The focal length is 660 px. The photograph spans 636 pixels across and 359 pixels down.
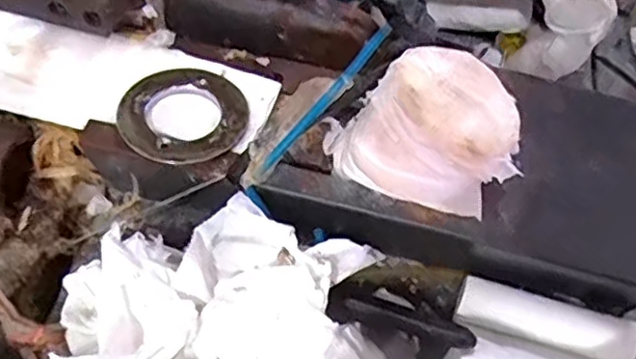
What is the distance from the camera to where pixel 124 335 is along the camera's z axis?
37.3 cm

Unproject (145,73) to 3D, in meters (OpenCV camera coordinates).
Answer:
(-0.123, -0.075, 0.468)

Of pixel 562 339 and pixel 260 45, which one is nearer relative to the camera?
pixel 562 339

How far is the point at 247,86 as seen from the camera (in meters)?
0.474

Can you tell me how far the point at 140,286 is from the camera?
0.389m

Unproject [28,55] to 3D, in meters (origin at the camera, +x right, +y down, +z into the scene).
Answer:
(-0.209, -0.090, 0.478)

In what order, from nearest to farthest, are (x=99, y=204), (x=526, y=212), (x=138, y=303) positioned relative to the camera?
1. (x=138, y=303)
2. (x=526, y=212)
3. (x=99, y=204)

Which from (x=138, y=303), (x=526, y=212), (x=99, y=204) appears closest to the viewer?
(x=138, y=303)

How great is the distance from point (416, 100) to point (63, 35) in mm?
269

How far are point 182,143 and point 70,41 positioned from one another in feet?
0.399

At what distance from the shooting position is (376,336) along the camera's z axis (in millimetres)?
443

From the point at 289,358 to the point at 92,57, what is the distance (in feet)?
0.860

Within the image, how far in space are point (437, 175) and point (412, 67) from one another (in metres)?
0.066

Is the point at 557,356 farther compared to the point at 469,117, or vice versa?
the point at 557,356

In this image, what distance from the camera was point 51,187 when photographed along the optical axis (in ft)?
1.589

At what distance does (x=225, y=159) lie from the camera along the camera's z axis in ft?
1.428

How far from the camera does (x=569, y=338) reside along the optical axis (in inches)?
17.86

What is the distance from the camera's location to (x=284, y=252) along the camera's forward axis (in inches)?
15.49

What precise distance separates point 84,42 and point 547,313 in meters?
0.381

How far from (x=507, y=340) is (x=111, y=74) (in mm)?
333

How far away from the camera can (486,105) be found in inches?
15.44

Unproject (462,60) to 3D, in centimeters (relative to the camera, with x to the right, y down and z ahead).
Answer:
(8.8, -7.3, 40.3)

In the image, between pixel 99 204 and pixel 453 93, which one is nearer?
pixel 453 93
